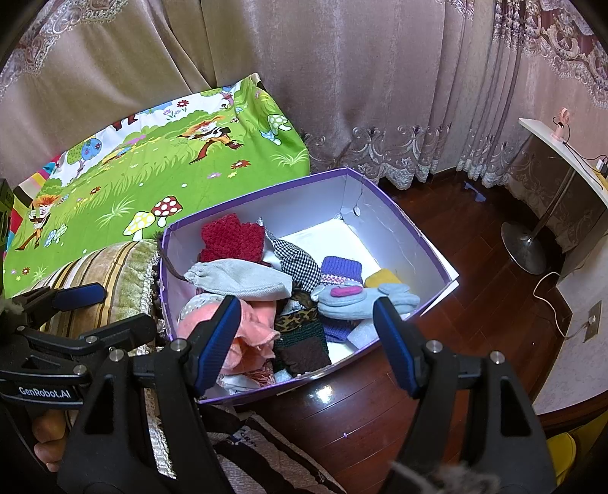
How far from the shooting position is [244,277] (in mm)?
261

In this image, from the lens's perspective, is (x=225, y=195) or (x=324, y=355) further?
(x=225, y=195)

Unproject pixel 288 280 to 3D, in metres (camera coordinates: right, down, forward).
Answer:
(-0.022, 0.053, 0.285)

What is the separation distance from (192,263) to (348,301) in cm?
23.2

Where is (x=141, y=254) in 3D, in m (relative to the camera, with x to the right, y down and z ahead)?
(-0.202, 0.022, 0.234)

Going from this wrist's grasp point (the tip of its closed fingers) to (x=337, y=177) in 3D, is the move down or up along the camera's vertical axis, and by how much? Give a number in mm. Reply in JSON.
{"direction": "up", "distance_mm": 133}

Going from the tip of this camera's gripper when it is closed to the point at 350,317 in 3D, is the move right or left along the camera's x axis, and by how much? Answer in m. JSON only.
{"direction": "right", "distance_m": 0.049}

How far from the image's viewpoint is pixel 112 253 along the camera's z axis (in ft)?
0.678

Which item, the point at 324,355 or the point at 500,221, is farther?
the point at 500,221

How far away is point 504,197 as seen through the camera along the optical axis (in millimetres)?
1254

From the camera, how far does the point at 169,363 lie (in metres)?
0.061

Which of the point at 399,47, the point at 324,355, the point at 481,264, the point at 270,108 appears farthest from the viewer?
the point at 481,264

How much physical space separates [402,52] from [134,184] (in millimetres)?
918

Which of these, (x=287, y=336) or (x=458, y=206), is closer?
(x=287, y=336)

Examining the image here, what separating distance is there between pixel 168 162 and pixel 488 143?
163.2cm

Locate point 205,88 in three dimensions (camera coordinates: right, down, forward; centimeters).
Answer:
(-36.0, -52.6, 65.0)

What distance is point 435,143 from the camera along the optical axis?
1008 millimetres

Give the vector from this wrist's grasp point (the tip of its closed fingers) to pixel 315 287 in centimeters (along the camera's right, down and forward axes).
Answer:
(1.0, 2.9, 17.1)

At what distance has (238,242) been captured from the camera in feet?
1.016

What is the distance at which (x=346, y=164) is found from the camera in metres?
1.003

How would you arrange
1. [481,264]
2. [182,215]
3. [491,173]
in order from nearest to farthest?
[182,215]
[481,264]
[491,173]

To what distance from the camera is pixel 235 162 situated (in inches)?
15.89

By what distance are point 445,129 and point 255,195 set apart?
1.149 meters

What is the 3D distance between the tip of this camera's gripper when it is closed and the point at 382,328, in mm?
46

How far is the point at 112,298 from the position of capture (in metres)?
0.158

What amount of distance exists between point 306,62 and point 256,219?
597 mm

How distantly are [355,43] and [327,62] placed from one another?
4.96 inches
